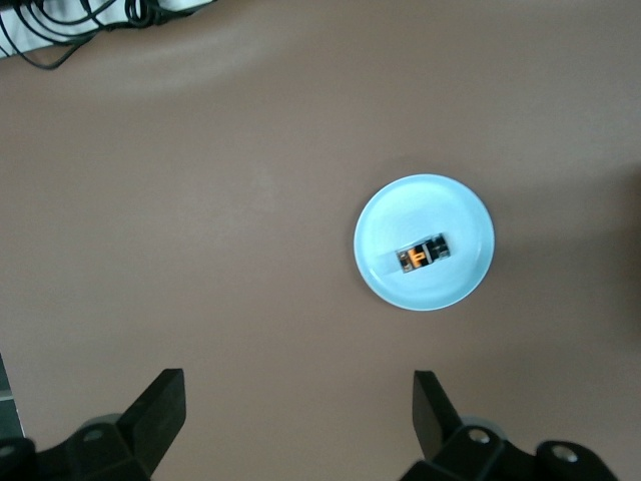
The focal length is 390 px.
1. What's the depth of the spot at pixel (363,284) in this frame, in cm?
Around 56.0cm.
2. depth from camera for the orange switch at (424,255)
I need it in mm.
Depth: 509mm.
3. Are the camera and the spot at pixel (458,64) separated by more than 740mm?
No.
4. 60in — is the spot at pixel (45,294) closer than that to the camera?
Yes.
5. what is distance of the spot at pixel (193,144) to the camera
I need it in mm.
I'd estimate 567mm.
